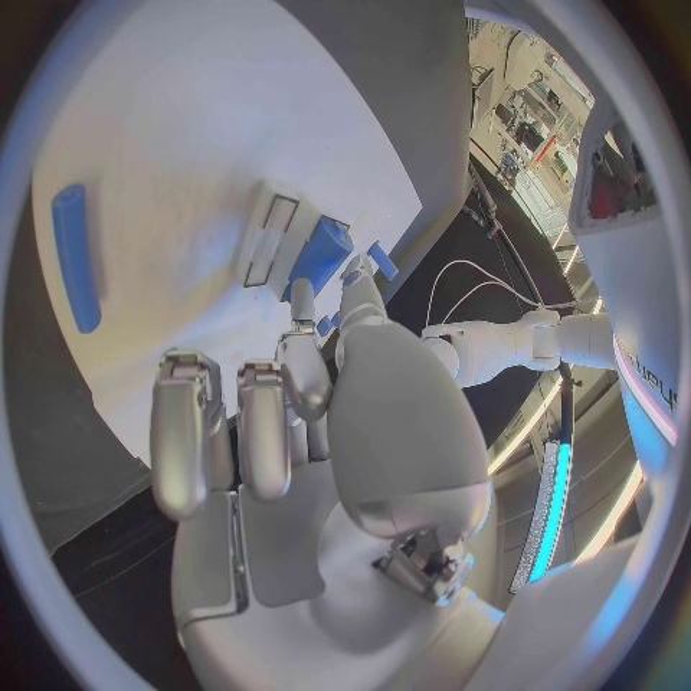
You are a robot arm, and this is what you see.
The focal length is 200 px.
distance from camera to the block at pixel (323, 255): 13 cm
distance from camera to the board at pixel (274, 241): 11 cm
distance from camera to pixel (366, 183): 14 cm
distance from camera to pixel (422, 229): 36 cm
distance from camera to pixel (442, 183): 26 cm
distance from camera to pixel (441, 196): 30 cm
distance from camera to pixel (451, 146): 19 cm
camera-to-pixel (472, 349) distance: 32 cm
